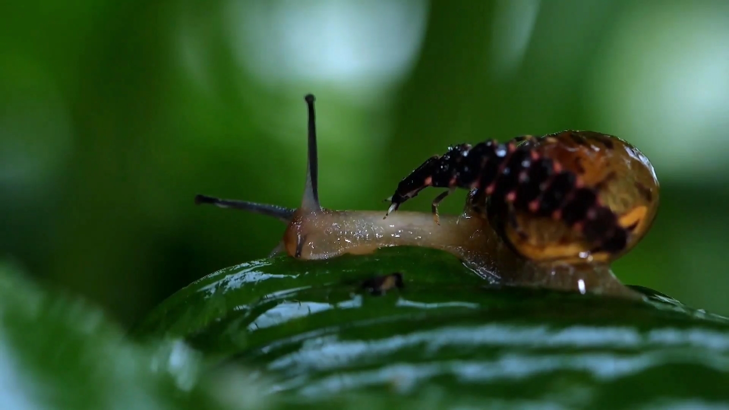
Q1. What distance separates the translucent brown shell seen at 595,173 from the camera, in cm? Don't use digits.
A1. five centimetres

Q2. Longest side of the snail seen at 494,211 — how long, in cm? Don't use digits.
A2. two centimetres

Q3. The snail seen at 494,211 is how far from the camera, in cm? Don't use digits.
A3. five centimetres

